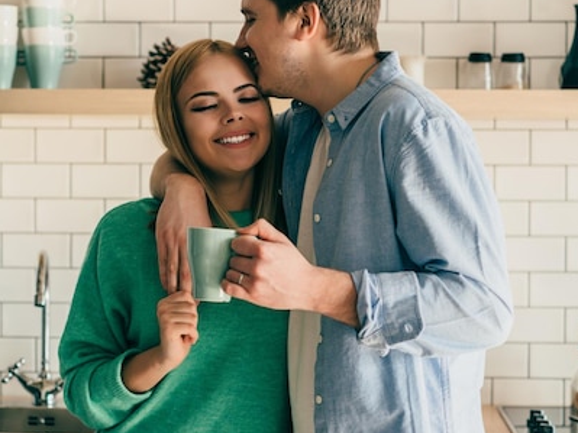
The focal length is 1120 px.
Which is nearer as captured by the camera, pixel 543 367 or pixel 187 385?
pixel 187 385

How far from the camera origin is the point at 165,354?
6.17 feet

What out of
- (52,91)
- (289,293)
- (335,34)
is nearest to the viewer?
(289,293)

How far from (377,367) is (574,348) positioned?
145 cm

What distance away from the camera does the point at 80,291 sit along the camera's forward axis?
6.72ft

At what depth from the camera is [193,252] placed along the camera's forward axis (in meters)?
1.63

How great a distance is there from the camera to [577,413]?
2.78 metres

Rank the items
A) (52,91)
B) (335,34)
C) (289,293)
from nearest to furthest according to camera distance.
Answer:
(289,293), (335,34), (52,91)

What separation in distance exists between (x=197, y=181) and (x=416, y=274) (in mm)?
508

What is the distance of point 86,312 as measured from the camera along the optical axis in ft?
6.69

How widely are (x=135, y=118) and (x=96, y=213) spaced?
289 mm

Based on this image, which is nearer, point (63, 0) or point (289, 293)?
point (289, 293)

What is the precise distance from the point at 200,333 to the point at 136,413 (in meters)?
0.19

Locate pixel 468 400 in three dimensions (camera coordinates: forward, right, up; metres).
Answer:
(1.89, 0.30, -0.31)

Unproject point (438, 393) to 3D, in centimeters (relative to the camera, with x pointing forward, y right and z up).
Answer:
(184, 25, -29)

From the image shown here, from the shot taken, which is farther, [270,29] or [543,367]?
[543,367]

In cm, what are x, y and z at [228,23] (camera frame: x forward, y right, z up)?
(310, -17, 53)

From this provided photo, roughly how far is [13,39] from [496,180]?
53.7 inches

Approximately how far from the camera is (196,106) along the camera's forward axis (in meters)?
2.01

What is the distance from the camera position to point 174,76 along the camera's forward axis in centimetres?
204

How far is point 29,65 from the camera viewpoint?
2993mm

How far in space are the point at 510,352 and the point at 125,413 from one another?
1401mm

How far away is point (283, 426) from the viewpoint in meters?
2.02
